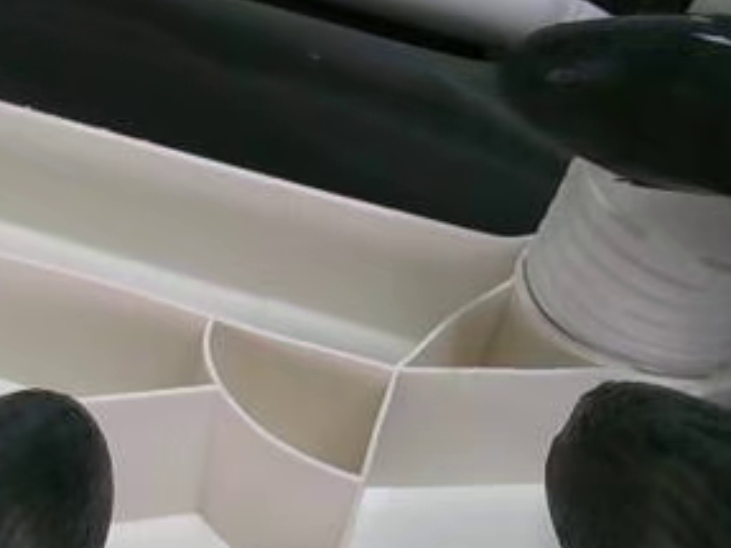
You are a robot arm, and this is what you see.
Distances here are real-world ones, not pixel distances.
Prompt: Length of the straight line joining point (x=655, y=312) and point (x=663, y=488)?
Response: around 12.3cm

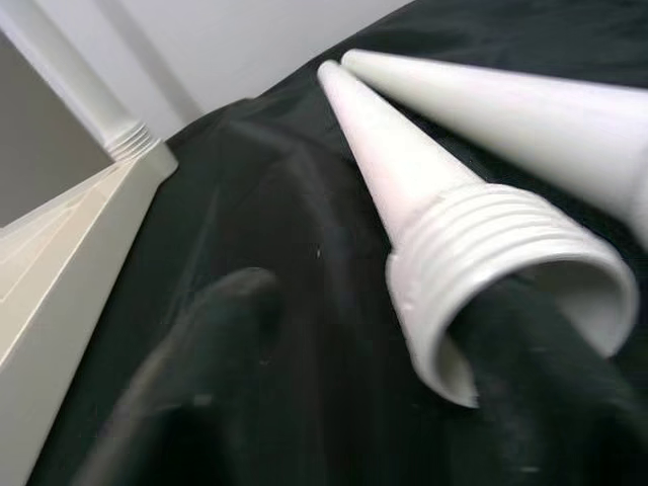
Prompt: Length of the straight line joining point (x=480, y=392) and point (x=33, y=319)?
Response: around 22.3cm

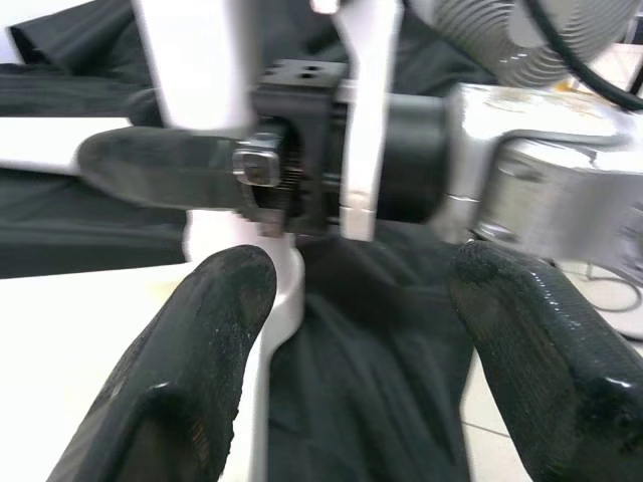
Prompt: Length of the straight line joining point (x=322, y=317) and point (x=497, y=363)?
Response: around 13.2cm

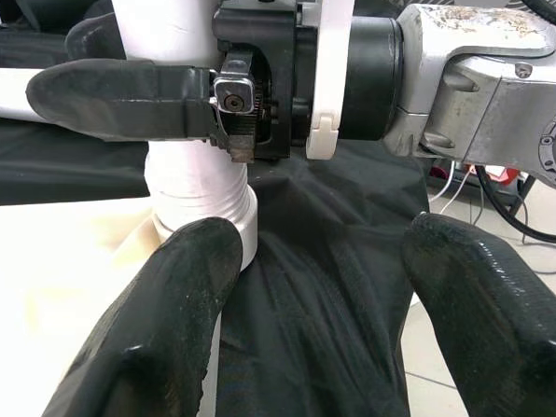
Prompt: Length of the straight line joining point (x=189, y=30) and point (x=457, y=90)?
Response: around 8.4cm

